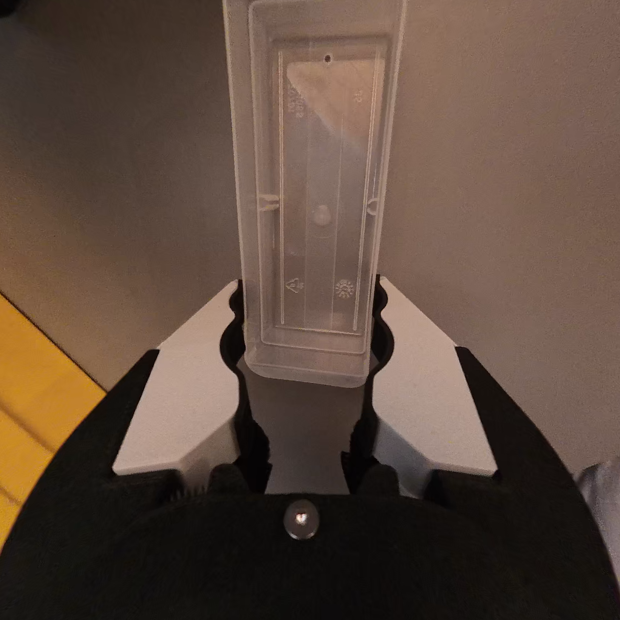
more distant: the point at (520, 425) or the grey table at (518, 180) - the grey table at (518, 180)
closest to lens, the point at (510, 418) or the point at (175, 14) - the point at (510, 418)
depth order the point at (301, 9) vs the point at (446, 413) - farther - the point at (301, 9)
real distance the grey table at (518, 180) to the point at (510, 418) - 11cm
farther of the point at (294, 246) and the point at (160, 404) - the point at (294, 246)
